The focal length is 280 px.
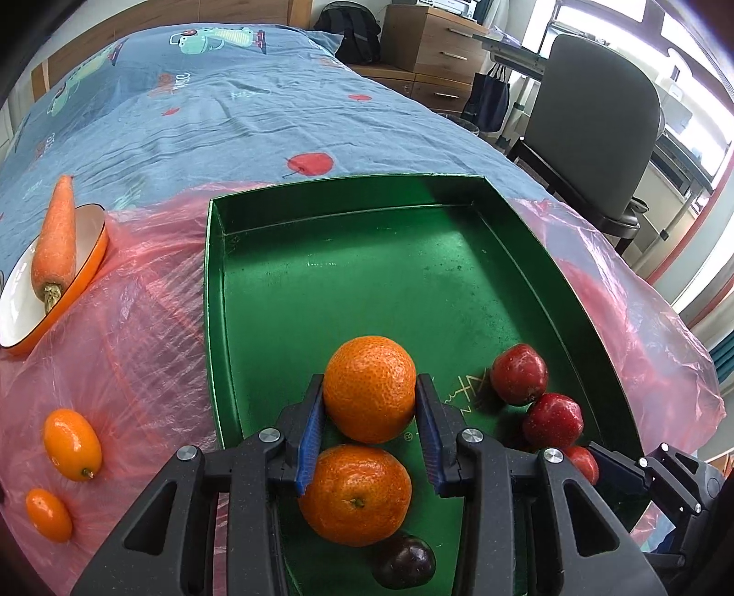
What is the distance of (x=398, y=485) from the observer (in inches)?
3.41

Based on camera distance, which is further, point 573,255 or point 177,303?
point 573,255

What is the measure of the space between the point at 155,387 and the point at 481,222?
264mm

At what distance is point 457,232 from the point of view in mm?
211

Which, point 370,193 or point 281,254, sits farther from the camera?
point 370,193

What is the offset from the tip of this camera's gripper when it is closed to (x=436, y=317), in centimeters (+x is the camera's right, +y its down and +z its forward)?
(4.1, -3.0, 3.5)

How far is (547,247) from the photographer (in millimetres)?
204

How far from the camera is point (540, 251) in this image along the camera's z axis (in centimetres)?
17.5

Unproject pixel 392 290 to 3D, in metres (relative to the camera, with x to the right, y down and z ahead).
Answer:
(0.014, -0.012, 0.171)

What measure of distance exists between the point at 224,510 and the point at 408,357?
0.360 feet

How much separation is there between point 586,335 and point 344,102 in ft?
1.520

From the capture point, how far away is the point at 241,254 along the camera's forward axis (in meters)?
0.169

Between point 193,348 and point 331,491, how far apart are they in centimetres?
10.4

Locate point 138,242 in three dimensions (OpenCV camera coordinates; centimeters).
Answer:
(-16.7, -4.9, 15.0)

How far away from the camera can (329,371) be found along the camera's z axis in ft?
0.340

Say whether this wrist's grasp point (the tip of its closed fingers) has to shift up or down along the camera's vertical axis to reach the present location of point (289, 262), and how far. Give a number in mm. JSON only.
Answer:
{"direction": "up", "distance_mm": 65}

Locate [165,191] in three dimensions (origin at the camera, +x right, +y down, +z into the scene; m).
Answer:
(-0.193, -0.113, 0.200)

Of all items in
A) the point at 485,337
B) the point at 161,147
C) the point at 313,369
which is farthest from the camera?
the point at 161,147

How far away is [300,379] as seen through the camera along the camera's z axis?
0.134 meters

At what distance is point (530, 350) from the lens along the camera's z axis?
0.131 meters

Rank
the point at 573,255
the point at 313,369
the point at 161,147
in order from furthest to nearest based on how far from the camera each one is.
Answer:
the point at 161,147, the point at 573,255, the point at 313,369

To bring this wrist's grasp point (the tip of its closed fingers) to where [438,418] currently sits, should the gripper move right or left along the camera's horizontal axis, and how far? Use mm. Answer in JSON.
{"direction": "right", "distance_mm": 23}

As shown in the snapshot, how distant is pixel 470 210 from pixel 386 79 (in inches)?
51.39

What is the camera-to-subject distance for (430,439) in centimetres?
8.1

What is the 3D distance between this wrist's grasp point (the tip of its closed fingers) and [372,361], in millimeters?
34

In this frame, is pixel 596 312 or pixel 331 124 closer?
pixel 596 312

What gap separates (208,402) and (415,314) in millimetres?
124
